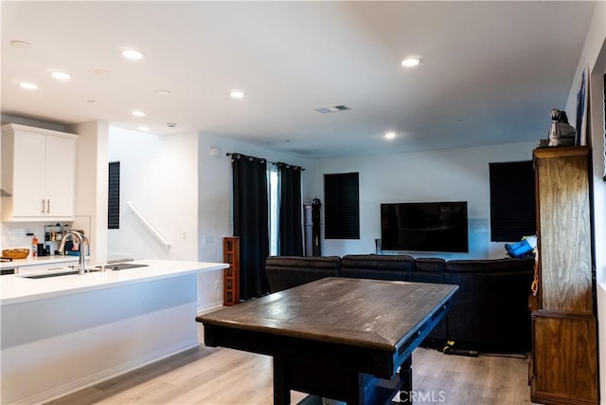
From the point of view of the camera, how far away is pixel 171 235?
581 cm

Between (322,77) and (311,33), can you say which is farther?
(322,77)

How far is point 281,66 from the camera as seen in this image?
10.6ft

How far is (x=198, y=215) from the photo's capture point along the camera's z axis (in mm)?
5562

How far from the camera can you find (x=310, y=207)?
26.2 feet

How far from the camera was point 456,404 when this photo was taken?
272 cm

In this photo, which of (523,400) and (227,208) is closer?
(523,400)

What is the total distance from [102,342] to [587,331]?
3.55 m

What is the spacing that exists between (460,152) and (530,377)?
16.2 feet

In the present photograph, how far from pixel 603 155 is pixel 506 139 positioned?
171 inches

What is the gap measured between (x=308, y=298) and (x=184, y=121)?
3.51m

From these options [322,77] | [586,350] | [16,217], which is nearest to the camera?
[586,350]

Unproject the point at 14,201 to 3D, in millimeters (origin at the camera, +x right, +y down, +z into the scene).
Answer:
(-3259, -11, 4445)

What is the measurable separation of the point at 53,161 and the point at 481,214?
6.61 m

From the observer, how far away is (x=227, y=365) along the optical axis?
3494 millimetres

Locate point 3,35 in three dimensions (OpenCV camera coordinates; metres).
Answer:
(-1.99, -1.11, 2.62)

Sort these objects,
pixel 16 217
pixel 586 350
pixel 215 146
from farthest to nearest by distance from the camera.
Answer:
1. pixel 215 146
2. pixel 16 217
3. pixel 586 350

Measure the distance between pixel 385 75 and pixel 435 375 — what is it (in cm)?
256

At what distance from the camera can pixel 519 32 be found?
267 centimetres

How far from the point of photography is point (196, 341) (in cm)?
402

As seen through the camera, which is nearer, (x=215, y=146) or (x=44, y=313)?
(x=44, y=313)

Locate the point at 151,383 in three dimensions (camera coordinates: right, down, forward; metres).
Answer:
(-1.19, 1.42, 3.10)

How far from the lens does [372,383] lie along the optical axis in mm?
2225
